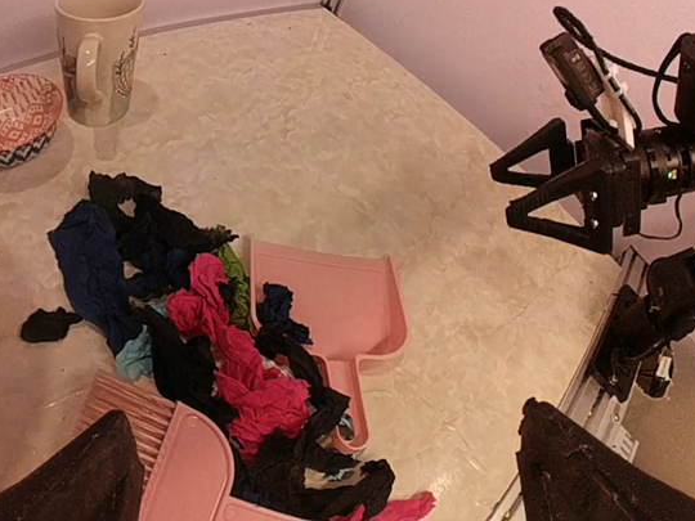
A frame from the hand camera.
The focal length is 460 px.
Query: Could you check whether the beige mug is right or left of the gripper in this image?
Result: left
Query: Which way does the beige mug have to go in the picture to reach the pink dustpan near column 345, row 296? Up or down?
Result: down
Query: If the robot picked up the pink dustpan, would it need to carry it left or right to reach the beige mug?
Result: left
